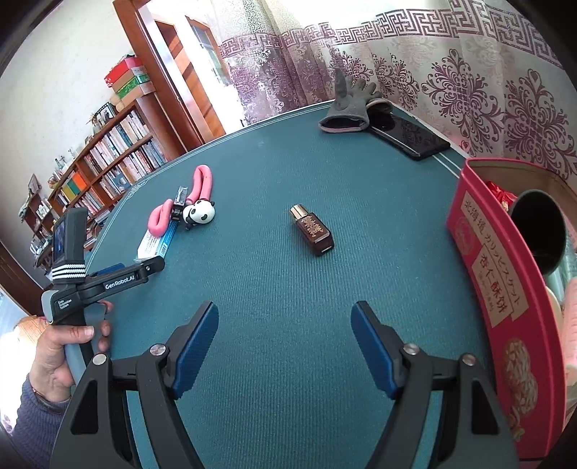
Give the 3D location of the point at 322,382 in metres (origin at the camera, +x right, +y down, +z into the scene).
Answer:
(0.025, 0.089, 0.124)

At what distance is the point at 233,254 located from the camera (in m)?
0.231

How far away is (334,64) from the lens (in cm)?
41.4

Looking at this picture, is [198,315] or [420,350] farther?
[198,315]

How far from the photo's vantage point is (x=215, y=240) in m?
0.257

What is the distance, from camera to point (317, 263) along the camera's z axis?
0.613 feet

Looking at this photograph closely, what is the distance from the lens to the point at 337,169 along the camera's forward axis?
26.6 centimetres

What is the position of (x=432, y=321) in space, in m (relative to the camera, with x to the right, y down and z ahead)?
(0.102, 0.051, 0.121)

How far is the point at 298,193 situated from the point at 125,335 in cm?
28.0

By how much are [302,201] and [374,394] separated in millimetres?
203

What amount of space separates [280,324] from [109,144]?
177.0cm

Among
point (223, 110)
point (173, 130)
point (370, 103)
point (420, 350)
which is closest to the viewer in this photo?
point (420, 350)

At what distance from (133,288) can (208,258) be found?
139mm

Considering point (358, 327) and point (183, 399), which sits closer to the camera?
point (358, 327)

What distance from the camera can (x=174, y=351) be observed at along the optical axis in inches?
2.83

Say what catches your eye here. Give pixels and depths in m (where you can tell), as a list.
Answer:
- small brown bottle (312, 229): 0.187 m
- red tin (494, 289)

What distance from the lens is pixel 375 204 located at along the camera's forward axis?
8.15 inches

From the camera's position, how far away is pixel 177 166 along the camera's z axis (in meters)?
0.507
